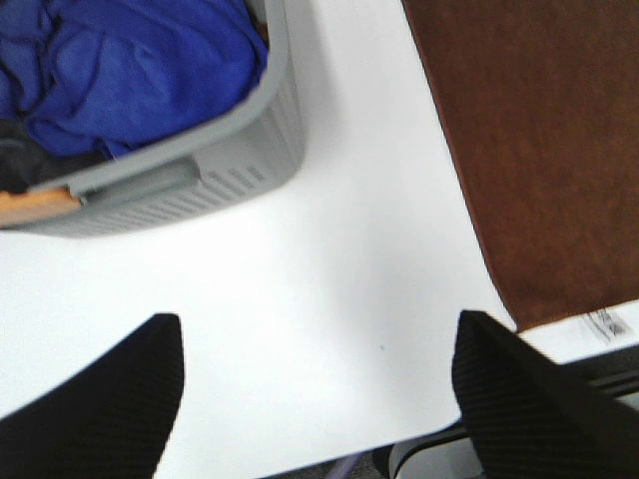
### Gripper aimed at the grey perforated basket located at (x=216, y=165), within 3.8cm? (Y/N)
N

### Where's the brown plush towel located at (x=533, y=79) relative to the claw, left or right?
Measured against the claw, the brown plush towel located at (x=533, y=79) lies right.

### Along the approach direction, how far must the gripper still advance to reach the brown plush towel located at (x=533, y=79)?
The approach depth from the fingertips to the brown plush towel located at (x=533, y=79) is about 33.3cm.

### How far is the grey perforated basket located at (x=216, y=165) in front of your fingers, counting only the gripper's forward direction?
The axial distance from the jaws to the grey perforated basket located at (x=216, y=165) is 17.0cm.

